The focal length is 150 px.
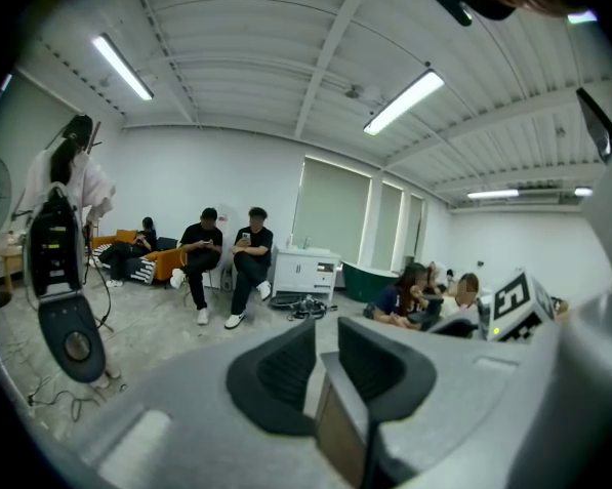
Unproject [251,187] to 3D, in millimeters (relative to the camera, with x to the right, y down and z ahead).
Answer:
(-898, -932, 2403)

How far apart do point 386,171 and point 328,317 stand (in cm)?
309.9

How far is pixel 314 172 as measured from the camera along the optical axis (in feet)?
8.67

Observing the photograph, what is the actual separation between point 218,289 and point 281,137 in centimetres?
269.1

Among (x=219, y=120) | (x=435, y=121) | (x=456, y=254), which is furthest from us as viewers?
(x=456, y=254)

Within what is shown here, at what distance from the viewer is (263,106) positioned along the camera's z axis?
5.759ft

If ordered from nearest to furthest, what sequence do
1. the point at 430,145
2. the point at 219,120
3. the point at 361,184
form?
1. the point at 430,145
2. the point at 219,120
3. the point at 361,184

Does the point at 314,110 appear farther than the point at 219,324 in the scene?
Yes

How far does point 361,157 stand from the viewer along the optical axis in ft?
8.15

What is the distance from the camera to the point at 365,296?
239.2cm

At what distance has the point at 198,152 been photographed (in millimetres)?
2098

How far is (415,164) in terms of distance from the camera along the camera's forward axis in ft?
7.95

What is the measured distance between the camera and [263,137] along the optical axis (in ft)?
7.66

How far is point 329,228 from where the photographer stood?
283.8cm

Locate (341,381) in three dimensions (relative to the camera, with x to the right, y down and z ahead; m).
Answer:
(0.075, 0.317, 0.283)

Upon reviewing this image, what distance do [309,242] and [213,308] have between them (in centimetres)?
179.1

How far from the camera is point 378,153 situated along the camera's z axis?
2463 millimetres

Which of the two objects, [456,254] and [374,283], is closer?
[374,283]

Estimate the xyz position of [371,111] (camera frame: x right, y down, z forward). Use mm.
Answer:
(812, -1735, 1514)

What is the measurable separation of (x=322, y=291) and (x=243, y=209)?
1808 millimetres

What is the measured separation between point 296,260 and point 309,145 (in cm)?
207.6

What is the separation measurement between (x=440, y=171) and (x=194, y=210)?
4.65 m

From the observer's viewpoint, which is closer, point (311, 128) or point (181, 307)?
point (181, 307)
